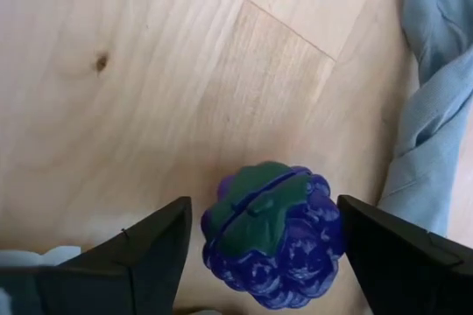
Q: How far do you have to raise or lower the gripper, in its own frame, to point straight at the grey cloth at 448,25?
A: up by 66 mm
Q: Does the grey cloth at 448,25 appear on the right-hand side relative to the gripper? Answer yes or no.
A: yes
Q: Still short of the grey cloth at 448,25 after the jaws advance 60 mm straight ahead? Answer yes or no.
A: no
